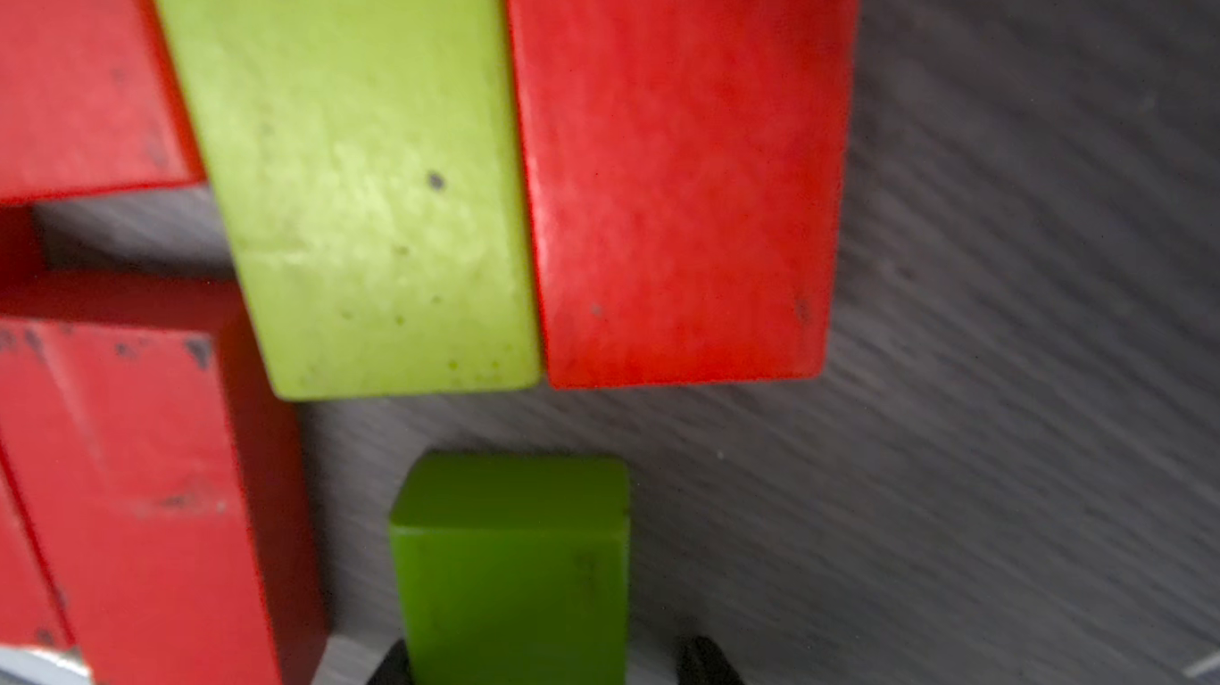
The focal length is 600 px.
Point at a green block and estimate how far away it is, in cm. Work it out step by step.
Location: (512, 601)
Edge pixels: (407, 649), (627, 653)
Size in pixels = √((627 − 407)² + (653 − 649)²) = 220 px
Real size ≈ 2.9 cm
Depth = focal length × real size / size in pixels = 600 × 2.9 / 220 = 7.9 cm
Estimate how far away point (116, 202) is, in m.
0.071
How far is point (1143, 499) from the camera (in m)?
0.075
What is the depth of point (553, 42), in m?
0.049
